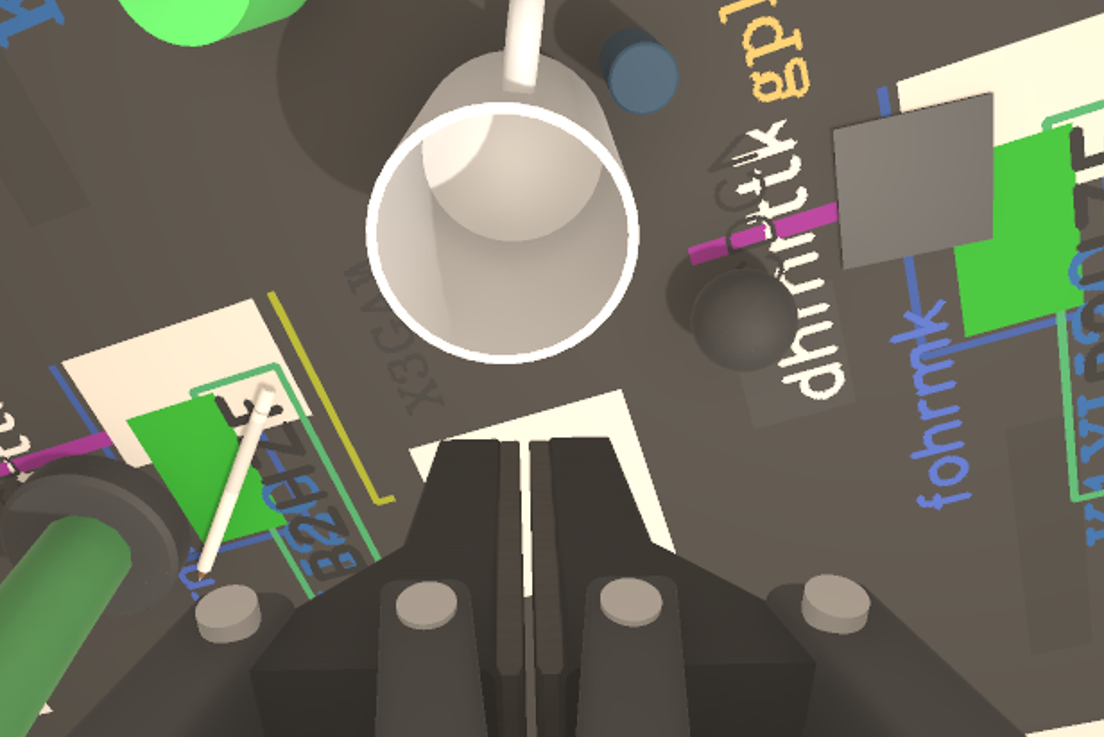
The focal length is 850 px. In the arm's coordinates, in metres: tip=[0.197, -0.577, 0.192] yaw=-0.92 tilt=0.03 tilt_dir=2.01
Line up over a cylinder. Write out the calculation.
Cylinder: at (638, 70)
Where the gripper would land: (535, 101)
Error right in the image ≈ 0.035 m
Error up in the image ≈ 0.018 m
Image right, in the arm's axes = (cos(yaw), sin(yaw)) = (cos(-0.92), sin(-0.92)) = (0.606, -0.796)
Image up, in the arm's axes = (-sin(yaw), cos(yaw)) = (0.796, 0.606)
Move = error right * image right + error up * image up = 0.035 * (0.606, -0.796) + 0.018 * (0.796, 0.606) = (0.036, -0.017) m
Goal = tip + move = (0.197, -0.577) + (0.036, -0.017) = (0.233, -0.594) m
Distance to move = sqrt(0.036^2 + (-0.017)^2) = 0.040 m
Lined up already (within 0.02 m)? 0.040 >= 0.02, so no
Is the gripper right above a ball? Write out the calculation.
Ball: at (744, 320)
Where the gripper would land: (535, 101)
Error right in the image ≈ 0.080 m
Error up in the image ≈ -0.078 m
Image right, in the arm's axes = (cos(yaw), sin(yaw)) = (cos(-0.92), sin(-0.92)) = (0.606, -0.796)
Image up, in the arm's axes = (-sin(yaw), cos(yaw)) = (0.796, 0.606)
Move = error right * image right + error up * image up = 0.080 * (0.606, -0.796) + (-0.078) * (0.796, 0.606) = (-0.014, -0.111) m
Goal = tip + move = (0.197, -0.577) + (-0.014, -0.111) = (0.183, -0.688) m
Distance to move = sqrt((-0.014)^2 + (-0.111)^2) = 0.112 m
Lined up (within 0.02 m)? 0.112 >= 0.02, so no
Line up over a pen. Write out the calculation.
Pen: at (235, 477)
Where the gripper would land: (535, 101)
Error right in the image ≈ -0.150 m
Error up in the image ≈ -0.174 m
Image right, in the arm's axes = (cos(yaw), sin(yaw)) = (cos(-0.92), sin(-0.92)) = (0.606, -0.796)
Image up, in the arm's axes = (-sin(yaw), cos(yaw)) = (0.796, 0.606)
Move = error right * image right + error up * image up = -0.150 * (0.606, -0.796) + (-0.174) * (0.796, 0.606) = (-0.229, 0.014) m
Goal = tip + move = (0.197, -0.577) + (-0.229, 0.014) = (-0.032, -0.563) m
Distance to move = sqrt((-0.229)^2 + 0.014^2) = 0.229 m
Lined up already (within 0.02 m)? 0.229 >= 0.02, so no
